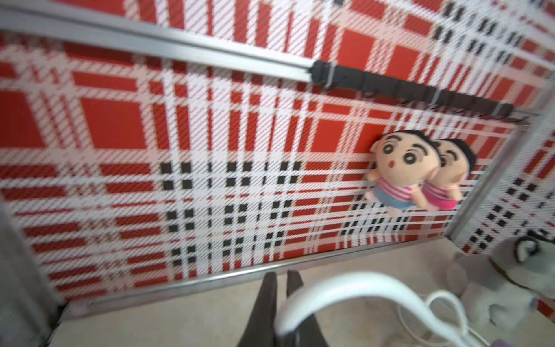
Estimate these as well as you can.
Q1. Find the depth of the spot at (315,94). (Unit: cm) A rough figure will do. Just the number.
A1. 36

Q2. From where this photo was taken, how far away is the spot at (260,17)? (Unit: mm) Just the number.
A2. 274

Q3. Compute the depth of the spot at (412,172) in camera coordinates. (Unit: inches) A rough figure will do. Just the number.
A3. 15

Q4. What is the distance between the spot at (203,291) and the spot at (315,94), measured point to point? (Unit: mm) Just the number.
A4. 460

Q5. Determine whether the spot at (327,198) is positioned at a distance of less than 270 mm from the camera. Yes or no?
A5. no

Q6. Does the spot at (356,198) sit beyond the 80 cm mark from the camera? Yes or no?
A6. no

